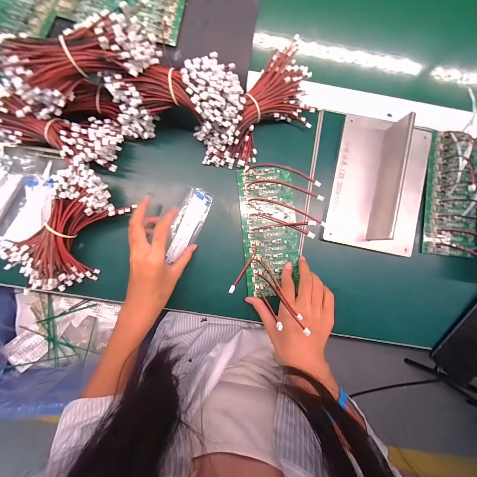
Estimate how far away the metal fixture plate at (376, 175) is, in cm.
34.6
